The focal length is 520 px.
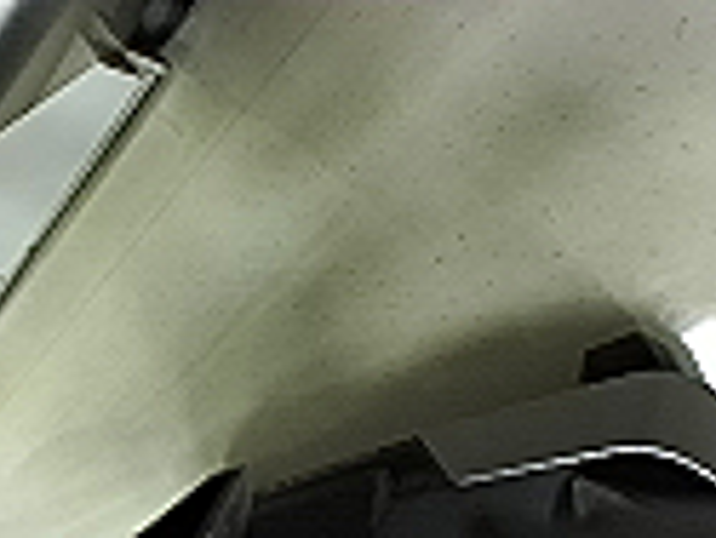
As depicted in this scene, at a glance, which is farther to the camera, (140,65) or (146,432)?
(146,432)

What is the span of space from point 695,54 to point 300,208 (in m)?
0.481

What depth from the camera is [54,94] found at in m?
0.670

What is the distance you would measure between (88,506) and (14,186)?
60.6 centimetres

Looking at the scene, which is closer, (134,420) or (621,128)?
(621,128)

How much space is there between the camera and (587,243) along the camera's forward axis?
567 mm

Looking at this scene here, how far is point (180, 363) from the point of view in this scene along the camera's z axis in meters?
0.836

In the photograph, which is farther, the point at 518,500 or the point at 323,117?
the point at 323,117

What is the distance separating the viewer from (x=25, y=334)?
103.2 cm

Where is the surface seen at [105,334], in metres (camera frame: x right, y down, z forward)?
(-0.453, 0.118, 0.915)

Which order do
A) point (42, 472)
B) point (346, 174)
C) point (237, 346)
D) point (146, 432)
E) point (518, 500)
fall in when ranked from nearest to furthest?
point (518, 500) < point (346, 174) < point (237, 346) < point (146, 432) < point (42, 472)

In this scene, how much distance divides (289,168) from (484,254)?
0.300 meters

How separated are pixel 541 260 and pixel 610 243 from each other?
0.071 metres

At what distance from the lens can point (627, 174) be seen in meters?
0.549

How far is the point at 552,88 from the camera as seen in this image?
57.9 cm

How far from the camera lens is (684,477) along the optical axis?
0.287 m

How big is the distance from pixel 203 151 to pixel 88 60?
0.194 m

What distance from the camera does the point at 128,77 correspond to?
728 mm

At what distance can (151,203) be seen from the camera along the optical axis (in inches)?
33.47

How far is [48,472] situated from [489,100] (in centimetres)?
106.2

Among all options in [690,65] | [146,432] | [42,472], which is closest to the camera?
[690,65]

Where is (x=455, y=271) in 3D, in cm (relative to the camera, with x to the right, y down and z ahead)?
(11.8, 0.3, 63.3)

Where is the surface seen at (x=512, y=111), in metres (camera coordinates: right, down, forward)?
(0.177, -0.181, 0.599)
